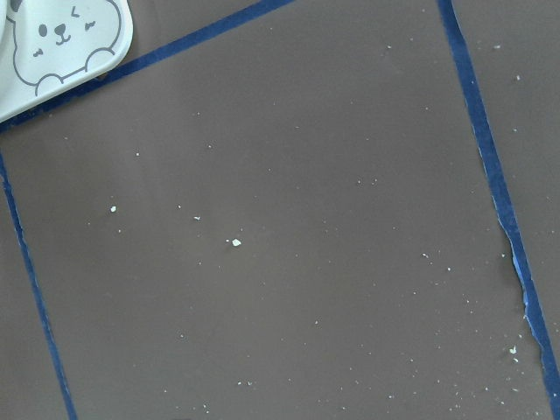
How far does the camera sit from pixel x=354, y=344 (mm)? 297
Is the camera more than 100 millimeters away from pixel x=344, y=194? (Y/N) Y.
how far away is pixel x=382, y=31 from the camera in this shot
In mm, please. 274
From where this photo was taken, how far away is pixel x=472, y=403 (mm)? 277
